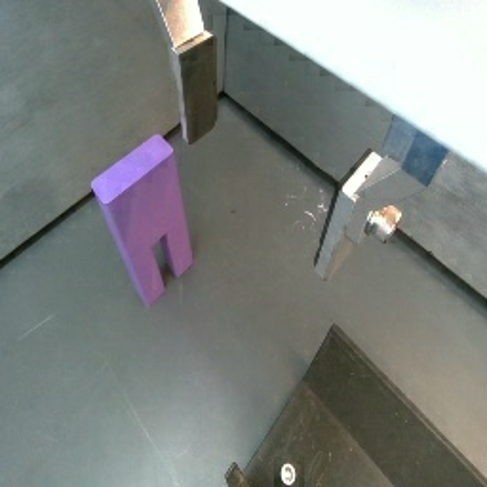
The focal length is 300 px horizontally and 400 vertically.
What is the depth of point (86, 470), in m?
0.205
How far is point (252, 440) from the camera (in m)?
0.212
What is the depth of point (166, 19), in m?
0.115
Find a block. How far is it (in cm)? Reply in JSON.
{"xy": [139, 198], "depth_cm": 19.7}
